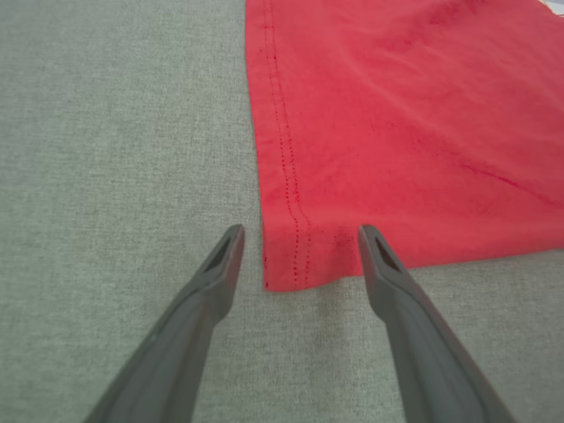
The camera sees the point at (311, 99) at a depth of 0.15 m.
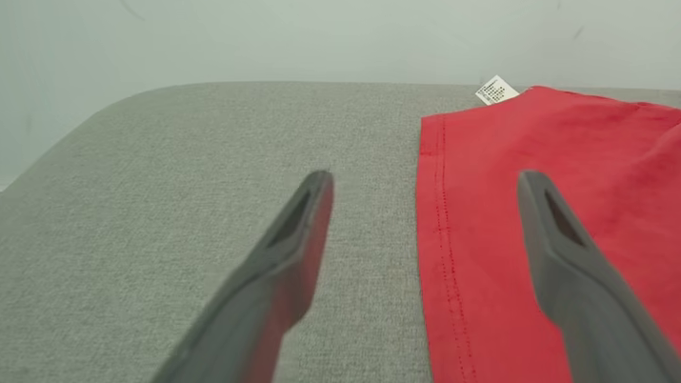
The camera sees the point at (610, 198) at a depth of 0.24 m.
